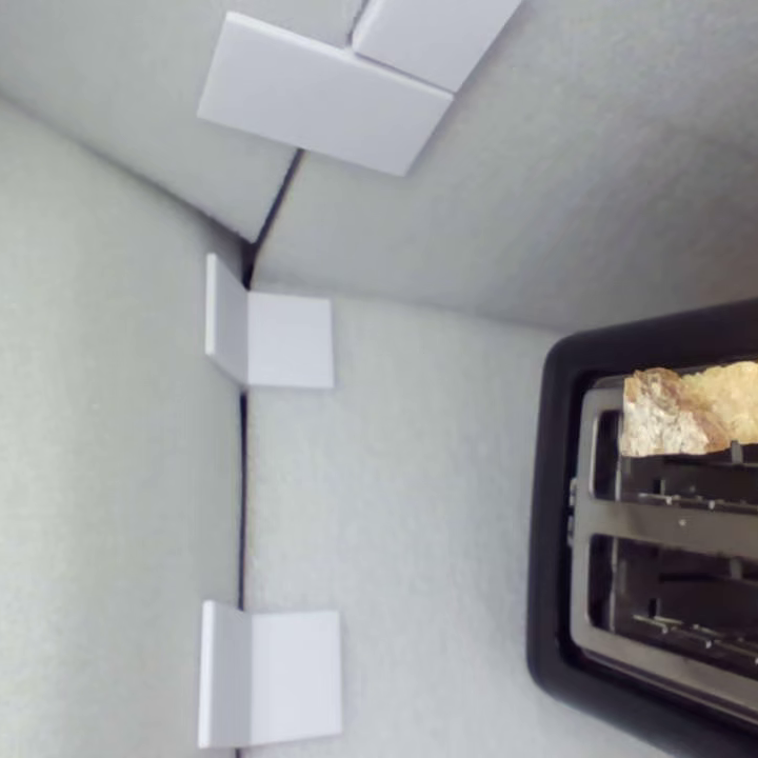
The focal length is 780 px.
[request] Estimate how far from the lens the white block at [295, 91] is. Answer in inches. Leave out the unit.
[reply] 16.2
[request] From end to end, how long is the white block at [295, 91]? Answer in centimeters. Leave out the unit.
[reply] 11.8
